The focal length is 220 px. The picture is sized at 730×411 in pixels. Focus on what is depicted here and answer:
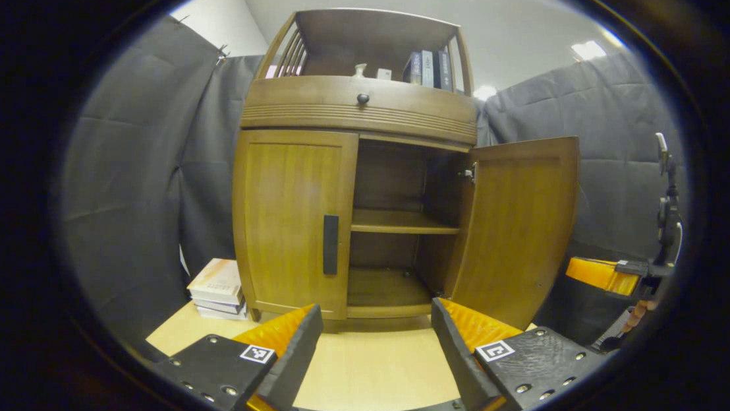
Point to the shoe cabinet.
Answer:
(354, 178)

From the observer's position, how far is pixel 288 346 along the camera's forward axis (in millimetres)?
79

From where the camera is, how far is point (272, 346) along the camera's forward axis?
0.075m

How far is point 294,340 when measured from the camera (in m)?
0.086

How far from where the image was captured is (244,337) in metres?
0.077

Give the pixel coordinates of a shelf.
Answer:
(404, 227)

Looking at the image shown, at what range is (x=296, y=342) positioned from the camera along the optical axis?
0.273 feet

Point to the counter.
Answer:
(374, 369)
